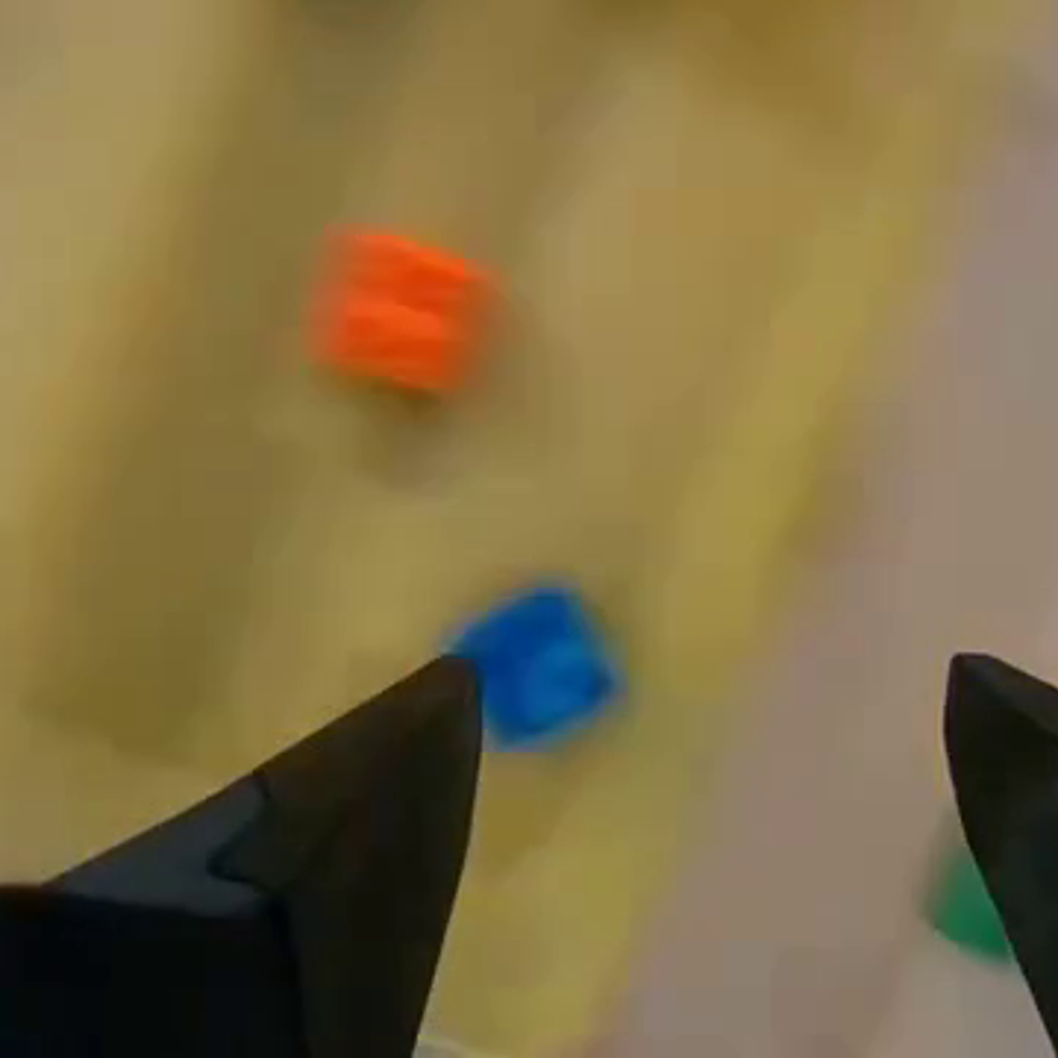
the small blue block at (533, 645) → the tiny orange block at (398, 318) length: 82mm
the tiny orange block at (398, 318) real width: 33mm
